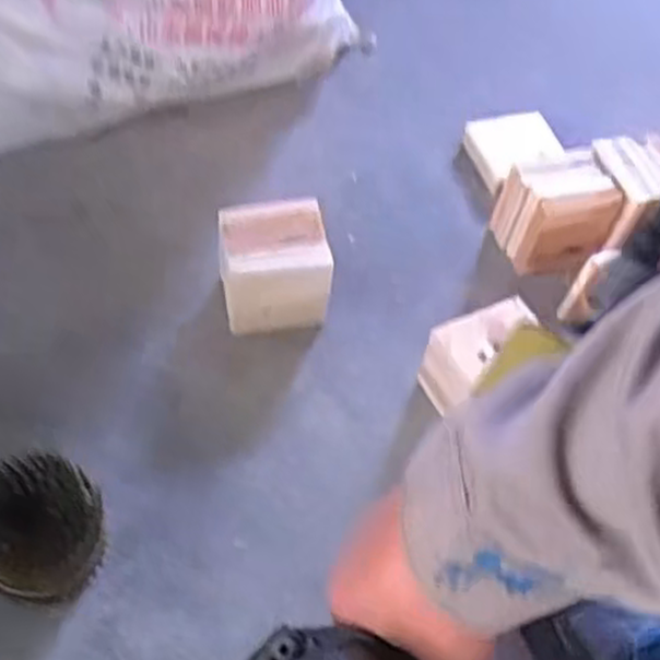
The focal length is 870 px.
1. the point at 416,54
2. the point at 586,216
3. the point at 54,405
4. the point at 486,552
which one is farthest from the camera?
the point at 416,54

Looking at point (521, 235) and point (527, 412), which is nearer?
point (527, 412)

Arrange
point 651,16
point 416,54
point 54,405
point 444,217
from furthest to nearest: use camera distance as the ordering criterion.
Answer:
point 651,16, point 416,54, point 444,217, point 54,405

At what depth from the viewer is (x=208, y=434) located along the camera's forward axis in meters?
0.751

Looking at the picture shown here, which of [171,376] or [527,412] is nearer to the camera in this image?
[527,412]

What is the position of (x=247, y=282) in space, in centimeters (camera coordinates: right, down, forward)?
(-7.2, -4.1, 76.6)

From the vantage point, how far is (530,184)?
82.8cm

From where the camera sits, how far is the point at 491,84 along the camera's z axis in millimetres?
1220

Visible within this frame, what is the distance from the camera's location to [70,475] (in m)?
0.655

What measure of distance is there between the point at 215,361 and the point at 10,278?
219 mm

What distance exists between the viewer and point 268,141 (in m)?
0.931

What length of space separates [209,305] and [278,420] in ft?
0.439

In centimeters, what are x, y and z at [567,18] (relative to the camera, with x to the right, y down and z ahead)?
(34.0, -44.6, 127.7)

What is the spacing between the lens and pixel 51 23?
837 mm

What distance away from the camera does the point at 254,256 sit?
0.756 metres

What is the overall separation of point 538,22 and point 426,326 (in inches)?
25.00

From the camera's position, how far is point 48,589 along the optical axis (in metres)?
0.628

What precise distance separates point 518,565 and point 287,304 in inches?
18.43

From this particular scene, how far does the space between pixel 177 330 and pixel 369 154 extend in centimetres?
31.0

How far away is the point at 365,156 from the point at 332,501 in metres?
0.406

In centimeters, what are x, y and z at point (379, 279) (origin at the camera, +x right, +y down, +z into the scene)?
(4.9, -5.0, 86.6)

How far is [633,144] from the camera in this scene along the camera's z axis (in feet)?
2.895

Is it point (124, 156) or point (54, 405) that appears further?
point (124, 156)
